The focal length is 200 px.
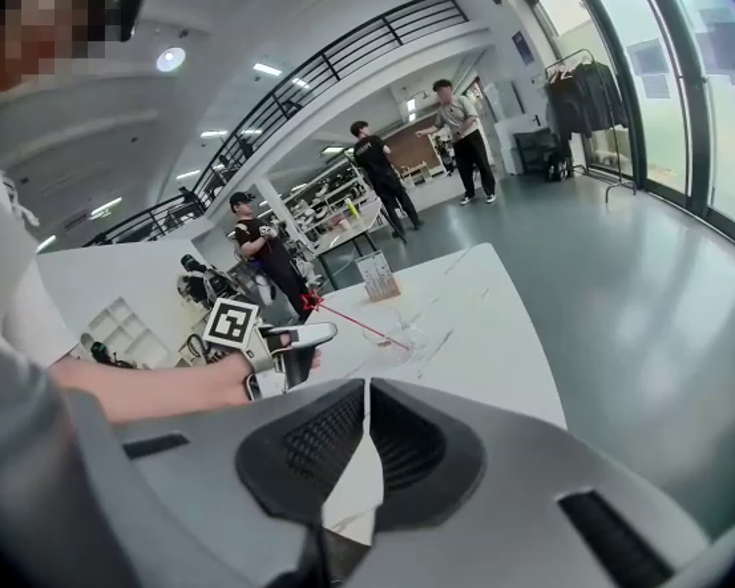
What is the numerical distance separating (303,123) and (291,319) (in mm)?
3539

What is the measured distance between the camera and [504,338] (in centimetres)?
32.6

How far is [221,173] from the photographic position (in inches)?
154.04

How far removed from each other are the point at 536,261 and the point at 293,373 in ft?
6.135

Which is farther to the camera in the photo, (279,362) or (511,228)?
(511,228)

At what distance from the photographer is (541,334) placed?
3.120 ft

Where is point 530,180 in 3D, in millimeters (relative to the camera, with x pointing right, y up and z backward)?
(2596, 1777, -2358)

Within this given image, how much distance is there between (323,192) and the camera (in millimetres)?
3987

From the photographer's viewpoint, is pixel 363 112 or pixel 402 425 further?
pixel 363 112

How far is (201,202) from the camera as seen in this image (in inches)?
166.91

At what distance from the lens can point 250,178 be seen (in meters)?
3.768

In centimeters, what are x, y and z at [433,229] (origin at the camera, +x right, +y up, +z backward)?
(99.7, 96.4, -282.9)

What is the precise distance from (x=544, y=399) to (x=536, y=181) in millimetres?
3595

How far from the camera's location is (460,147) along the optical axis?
2.239m

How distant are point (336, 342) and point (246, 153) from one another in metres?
5.439

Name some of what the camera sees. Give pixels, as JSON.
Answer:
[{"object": "cup", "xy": [408, 335]}]

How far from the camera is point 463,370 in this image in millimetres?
328

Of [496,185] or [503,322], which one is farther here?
[496,185]
